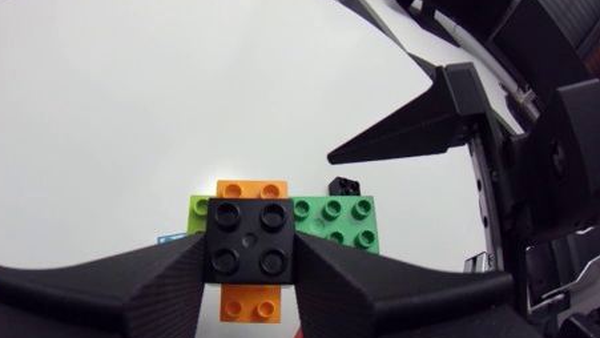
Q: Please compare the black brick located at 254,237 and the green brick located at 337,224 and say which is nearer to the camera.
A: The black brick
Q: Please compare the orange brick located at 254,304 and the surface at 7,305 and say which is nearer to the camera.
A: The surface at 7,305
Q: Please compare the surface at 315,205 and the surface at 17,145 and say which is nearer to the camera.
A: The surface at 315,205
